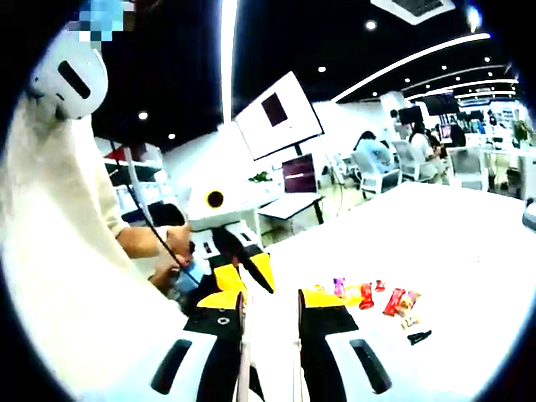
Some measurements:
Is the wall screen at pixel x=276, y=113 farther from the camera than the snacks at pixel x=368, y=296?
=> yes
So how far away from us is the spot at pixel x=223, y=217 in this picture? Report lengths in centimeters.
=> 23.9
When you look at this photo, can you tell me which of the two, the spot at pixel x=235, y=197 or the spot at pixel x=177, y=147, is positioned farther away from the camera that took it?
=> spot at pixel x=177, y=147
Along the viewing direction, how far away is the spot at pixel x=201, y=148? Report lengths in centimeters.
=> 438.2
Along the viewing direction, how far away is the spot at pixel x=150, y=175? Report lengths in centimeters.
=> 267.1
